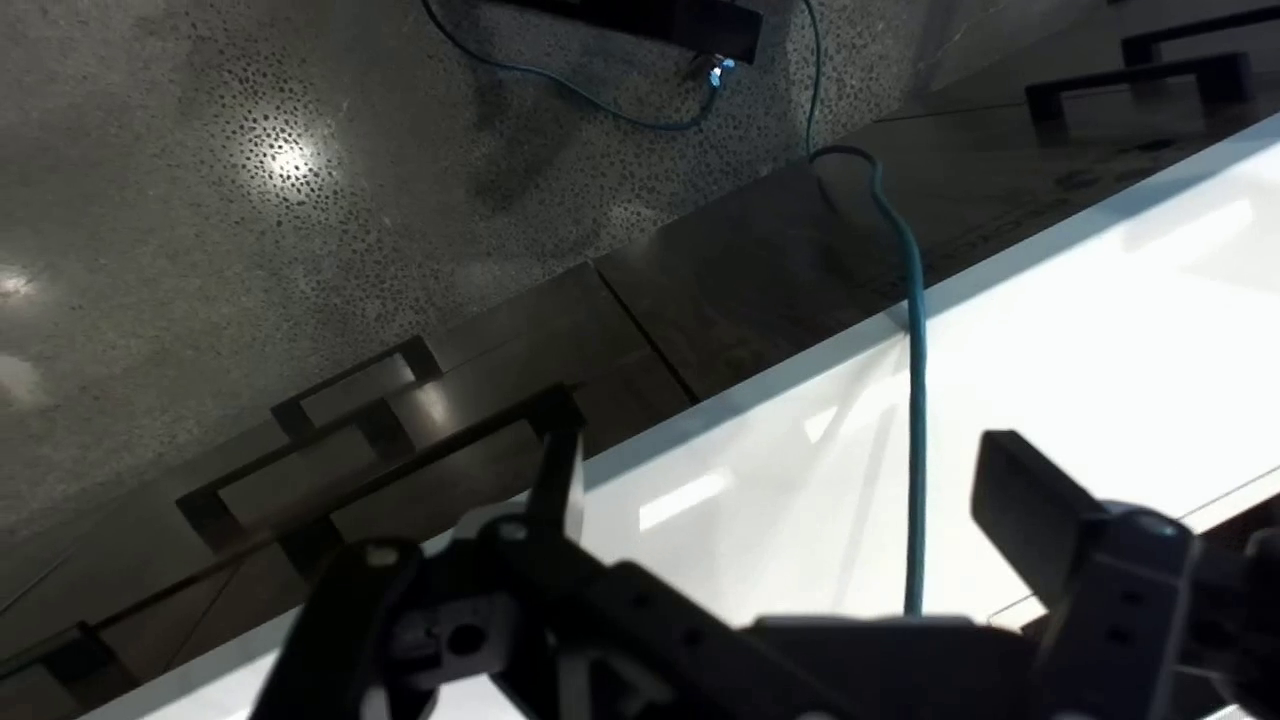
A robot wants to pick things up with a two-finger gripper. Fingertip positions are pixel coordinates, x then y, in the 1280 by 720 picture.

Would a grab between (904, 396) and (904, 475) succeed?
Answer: No

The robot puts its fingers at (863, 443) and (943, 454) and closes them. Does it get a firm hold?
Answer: Yes

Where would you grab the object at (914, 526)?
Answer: [[877, 437], [929, 442]]

